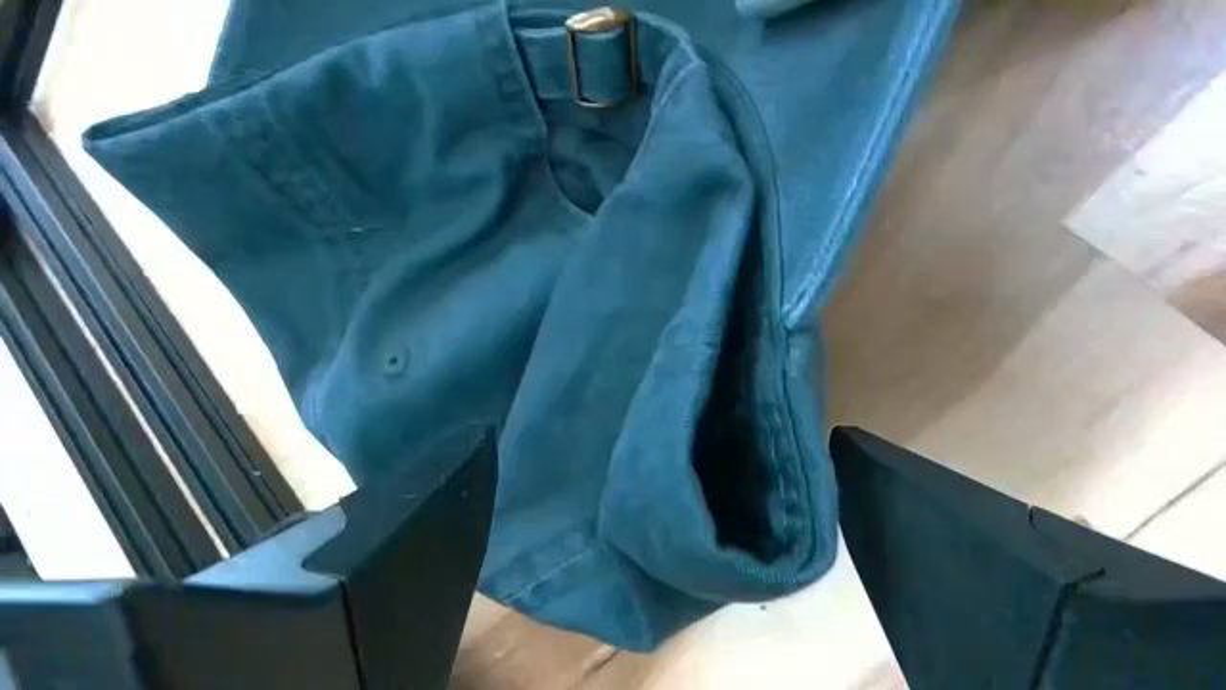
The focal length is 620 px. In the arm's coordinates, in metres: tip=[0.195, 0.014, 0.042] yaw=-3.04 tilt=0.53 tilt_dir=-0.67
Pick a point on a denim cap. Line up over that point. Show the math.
Denim cap: at (522, 261)
Spot straight below the gripper: (674, 458)
Error right in the image ≈ -0.051 m
Error up in the image ≈ 0.042 m
Image right, in the arm's axes = (cos(yaw), sin(yaw)) = (cos(-3.04), sin(-3.04)) = (-0.995, -0.101)
Image up, in the arm's axes = (-sin(yaw), cos(yaw)) = (0.101, -0.995)
Move = error right × image right + error up × image up = -0.051 × (-0.995, -0.101) + 0.042 × (0.101, -0.995) = (0.055, -0.037) m
New position = tip + move = (0.195, 0.014) + (0.055, -0.037) = (0.250, -0.023) m
Length of the move = √(0.055² + (-0.037)²) = 0.066 m
Lined up already (within 0.02 m)? 0.066 ≥ 0.02, so no
